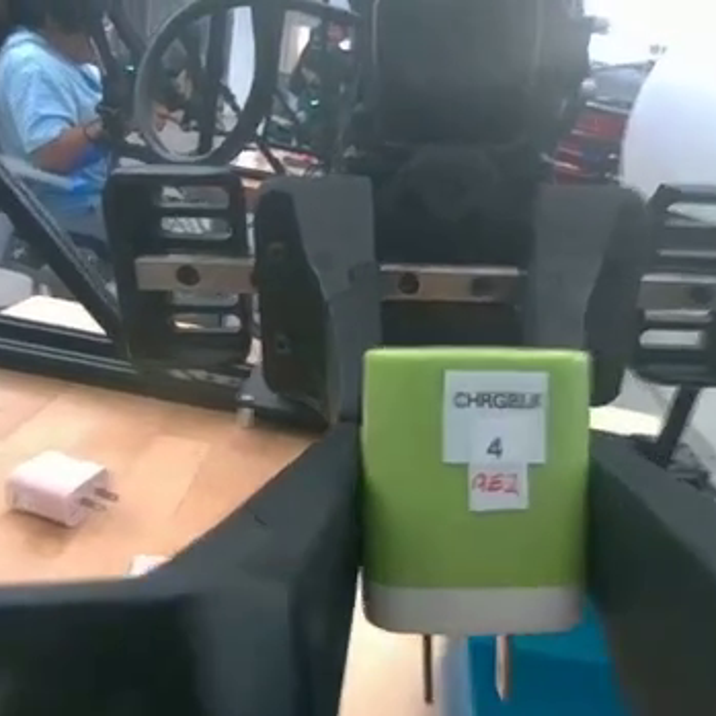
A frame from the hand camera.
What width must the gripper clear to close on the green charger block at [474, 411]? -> Close to 3.0 centimeters.
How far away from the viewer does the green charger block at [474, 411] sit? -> I'd estimate 9.1 centimeters.
